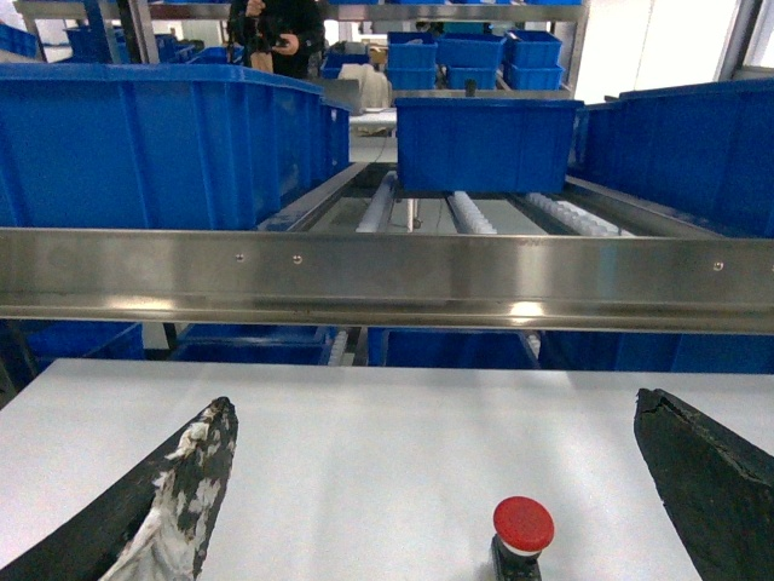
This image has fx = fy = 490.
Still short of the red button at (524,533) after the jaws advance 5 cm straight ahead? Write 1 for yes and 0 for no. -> 1
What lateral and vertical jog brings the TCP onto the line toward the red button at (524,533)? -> 7.1 cm to the right / 20.8 cm down
